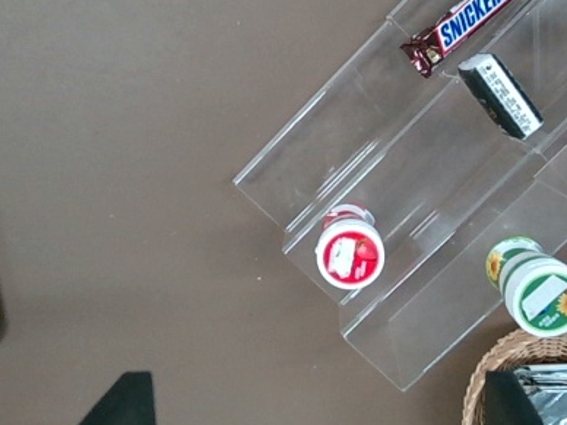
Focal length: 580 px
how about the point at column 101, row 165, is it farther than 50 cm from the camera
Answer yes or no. Yes
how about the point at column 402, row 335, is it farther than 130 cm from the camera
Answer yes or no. No
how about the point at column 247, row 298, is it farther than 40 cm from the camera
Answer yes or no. Yes
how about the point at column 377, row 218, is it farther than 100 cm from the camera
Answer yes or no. No
